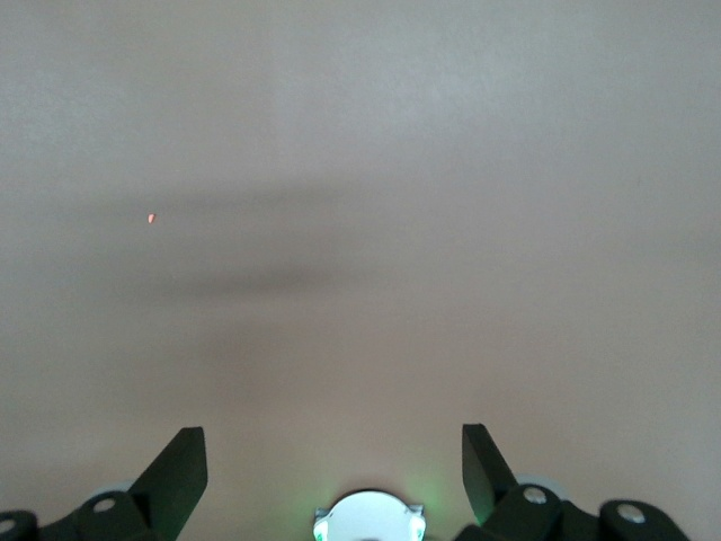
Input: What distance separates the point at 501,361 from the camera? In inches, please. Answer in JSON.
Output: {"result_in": 25.9}
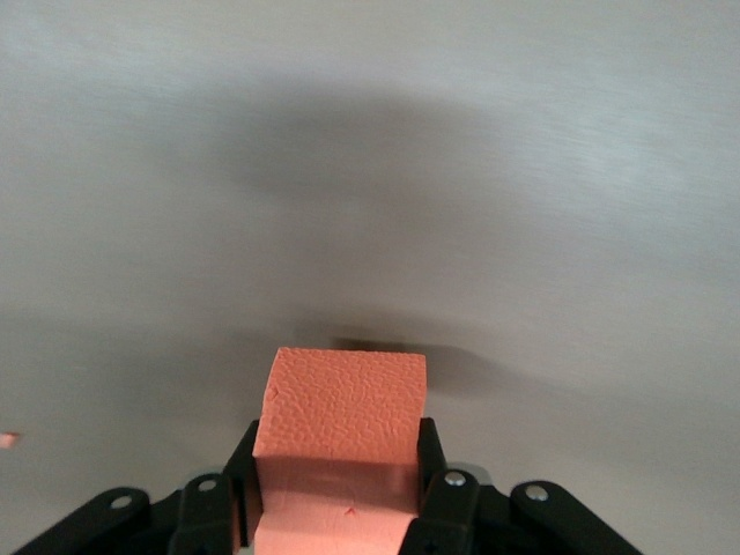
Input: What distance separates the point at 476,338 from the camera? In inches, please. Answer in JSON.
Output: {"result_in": 7.9}
